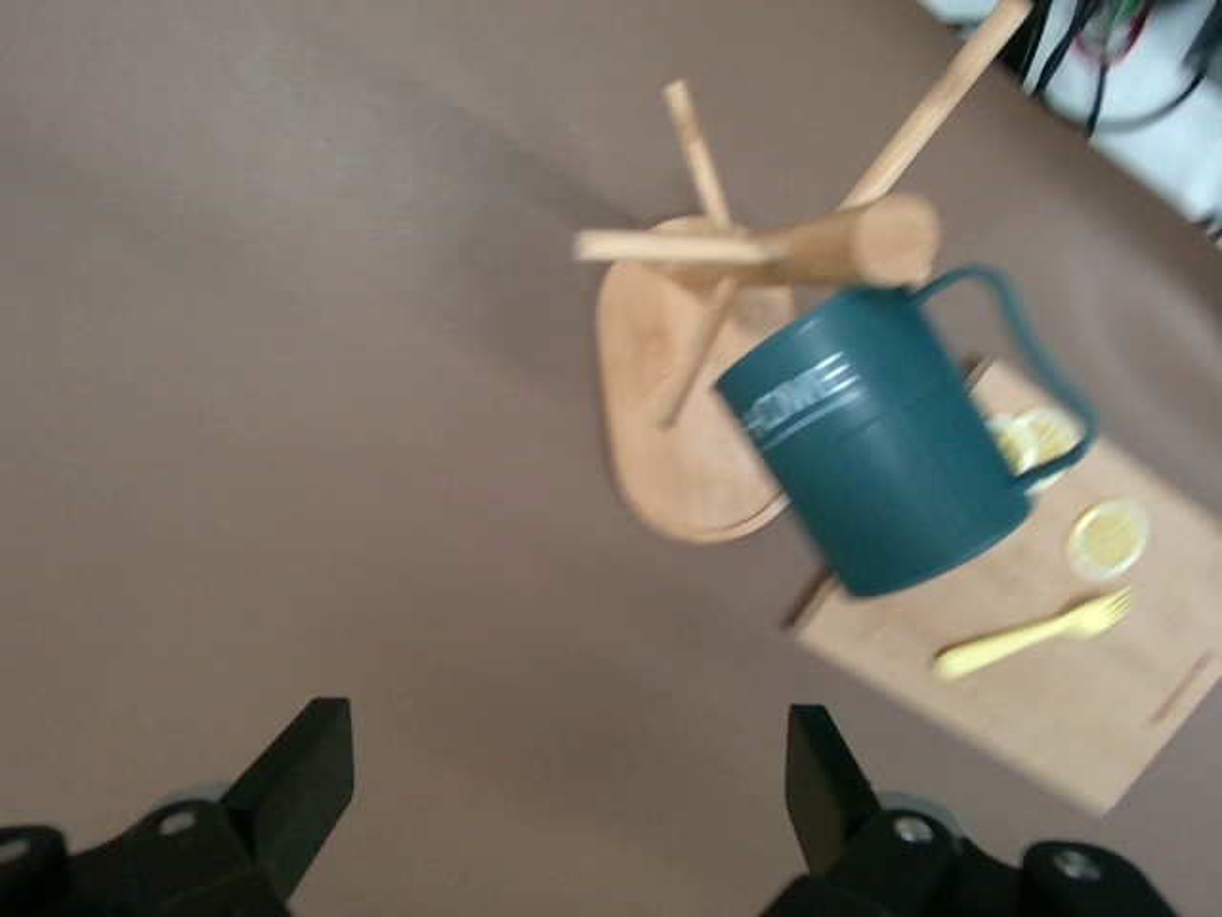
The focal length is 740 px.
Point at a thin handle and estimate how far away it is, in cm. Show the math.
Location: (982, 650)
Endpoints: (935, 669), (1066, 621)
Size in pixels = √((1066 - 935)² + (669 - 621)²) = 140 px
True size ≈ 10.7 cm
Distance = focal length · true size / size in pixels = 740 · 10.7 / 140 = 56.6 cm
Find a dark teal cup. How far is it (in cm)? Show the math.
Location: (863, 421)
Endpoints: (836, 296), (996, 543)
Size in pixels = √((996 - 836)² + (543 - 296)²) = 294 px
True size ≈ 9.3 cm
Distance = focal length · true size / size in pixels = 740 · 9.3 / 294 = 23.4 cm
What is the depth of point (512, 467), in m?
0.504
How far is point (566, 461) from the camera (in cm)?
50.7
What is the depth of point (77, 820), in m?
0.523
